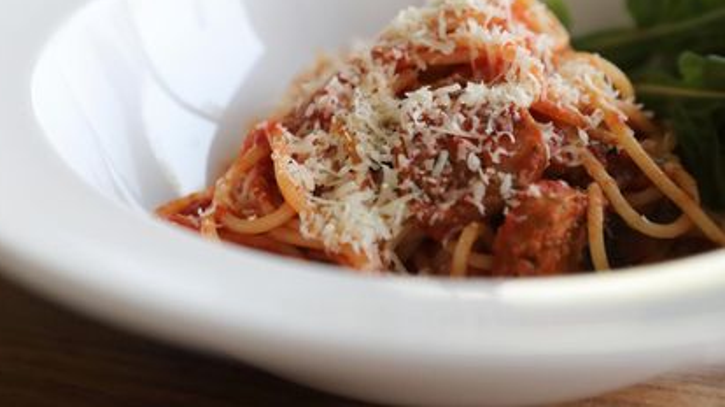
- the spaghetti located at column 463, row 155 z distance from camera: 15in.
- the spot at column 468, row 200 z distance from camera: 15in.
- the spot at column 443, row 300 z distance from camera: 12in.
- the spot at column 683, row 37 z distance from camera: 18in.
